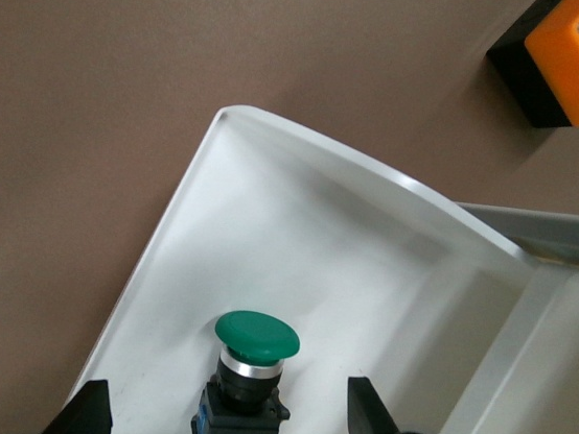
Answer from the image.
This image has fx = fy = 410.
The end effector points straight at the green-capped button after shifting 0.5 inches to the right and 0.6 inches up.
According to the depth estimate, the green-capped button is 6.6 inches from the camera.
